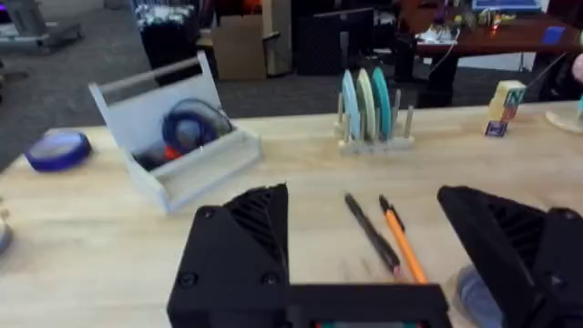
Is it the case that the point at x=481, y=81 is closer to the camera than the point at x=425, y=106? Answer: No
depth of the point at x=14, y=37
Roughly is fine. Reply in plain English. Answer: It's 4.2 meters away.
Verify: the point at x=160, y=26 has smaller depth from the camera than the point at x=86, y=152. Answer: No
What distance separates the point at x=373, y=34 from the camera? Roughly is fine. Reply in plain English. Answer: Depth: 3.2 meters.
